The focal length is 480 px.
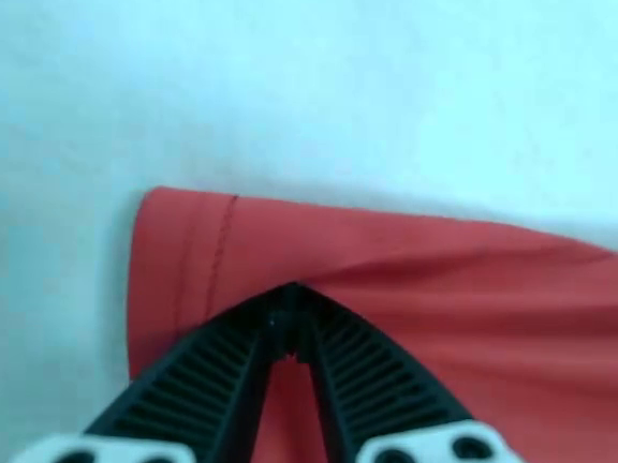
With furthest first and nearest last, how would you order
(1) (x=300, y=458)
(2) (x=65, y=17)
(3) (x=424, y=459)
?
(1) (x=300, y=458), (2) (x=65, y=17), (3) (x=424, y=459)

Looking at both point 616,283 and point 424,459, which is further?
point 616,283

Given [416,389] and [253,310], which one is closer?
[416,389]

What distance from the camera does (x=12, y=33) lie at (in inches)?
4.29

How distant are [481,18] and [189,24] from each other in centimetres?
6.6

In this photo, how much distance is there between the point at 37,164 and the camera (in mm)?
120

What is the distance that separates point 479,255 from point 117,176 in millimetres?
94

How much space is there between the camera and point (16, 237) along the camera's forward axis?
126 millimetres

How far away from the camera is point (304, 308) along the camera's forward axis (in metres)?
0.118

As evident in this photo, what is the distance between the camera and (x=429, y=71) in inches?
4.45

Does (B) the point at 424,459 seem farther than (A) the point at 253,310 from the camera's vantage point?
No

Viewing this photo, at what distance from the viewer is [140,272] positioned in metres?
0.126

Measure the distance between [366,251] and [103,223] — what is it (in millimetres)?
68

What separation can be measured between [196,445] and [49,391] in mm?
85

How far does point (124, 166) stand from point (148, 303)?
3.6 cm

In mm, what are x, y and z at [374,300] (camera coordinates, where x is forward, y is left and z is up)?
(129, -18, -18)

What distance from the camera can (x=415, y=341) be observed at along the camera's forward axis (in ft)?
0.439

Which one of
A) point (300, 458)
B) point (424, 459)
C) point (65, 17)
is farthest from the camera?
point (300, 458)

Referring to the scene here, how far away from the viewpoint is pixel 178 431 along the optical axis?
0.273 feet

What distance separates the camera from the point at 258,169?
0.121m

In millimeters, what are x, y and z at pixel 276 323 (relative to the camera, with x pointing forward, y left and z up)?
(118, 8, -22)

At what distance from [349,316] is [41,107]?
0.087m

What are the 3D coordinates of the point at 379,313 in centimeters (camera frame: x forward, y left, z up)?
(13.0, -1.9, -2.2)
